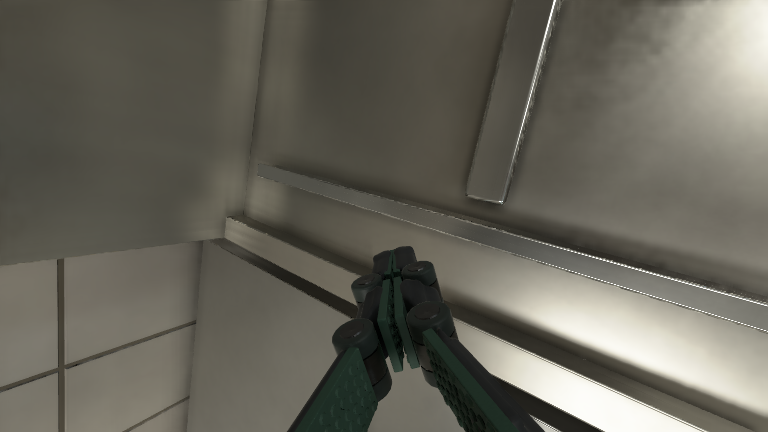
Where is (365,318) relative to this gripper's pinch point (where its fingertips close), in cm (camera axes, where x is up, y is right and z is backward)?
(-0.4, -1.5, 5.0)

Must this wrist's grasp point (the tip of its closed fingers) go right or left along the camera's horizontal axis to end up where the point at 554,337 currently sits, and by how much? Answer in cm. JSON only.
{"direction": "right", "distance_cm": 11.6}

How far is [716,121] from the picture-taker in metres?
0.168

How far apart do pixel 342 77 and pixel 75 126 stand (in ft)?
0.738

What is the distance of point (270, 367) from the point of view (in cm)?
38.3

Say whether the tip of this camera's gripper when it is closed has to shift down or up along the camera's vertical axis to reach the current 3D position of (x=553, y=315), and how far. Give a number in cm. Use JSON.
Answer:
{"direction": "down", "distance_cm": 3.6}

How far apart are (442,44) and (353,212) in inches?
6.61

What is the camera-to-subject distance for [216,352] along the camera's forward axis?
446 millimetres

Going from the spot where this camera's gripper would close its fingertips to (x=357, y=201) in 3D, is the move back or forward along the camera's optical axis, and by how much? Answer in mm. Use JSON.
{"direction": "forward", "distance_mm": 99}

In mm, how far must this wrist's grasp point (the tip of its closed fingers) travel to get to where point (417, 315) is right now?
63

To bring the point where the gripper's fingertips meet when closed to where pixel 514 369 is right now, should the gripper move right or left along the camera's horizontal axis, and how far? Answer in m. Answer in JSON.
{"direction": "right", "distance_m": 0.083}

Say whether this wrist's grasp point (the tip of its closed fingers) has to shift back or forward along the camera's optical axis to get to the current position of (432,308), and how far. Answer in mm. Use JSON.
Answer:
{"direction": "back", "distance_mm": 62}

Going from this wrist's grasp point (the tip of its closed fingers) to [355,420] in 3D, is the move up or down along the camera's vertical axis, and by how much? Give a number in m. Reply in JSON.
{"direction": "down", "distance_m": 0.026}

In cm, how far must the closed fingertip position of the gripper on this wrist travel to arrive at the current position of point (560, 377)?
13.0

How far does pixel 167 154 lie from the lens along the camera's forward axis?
299mm

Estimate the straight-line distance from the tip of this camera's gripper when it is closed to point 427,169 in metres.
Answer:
0.122

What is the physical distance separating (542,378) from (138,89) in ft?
1.313

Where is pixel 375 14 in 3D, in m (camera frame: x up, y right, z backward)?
(0.186, -0.008, -0.274)

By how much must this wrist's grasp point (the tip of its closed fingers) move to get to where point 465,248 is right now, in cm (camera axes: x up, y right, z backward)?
(0.9, 5.9, -7.8)

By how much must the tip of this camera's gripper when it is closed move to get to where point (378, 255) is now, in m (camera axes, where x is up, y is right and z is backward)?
(0.013, -0.011, -0.009)
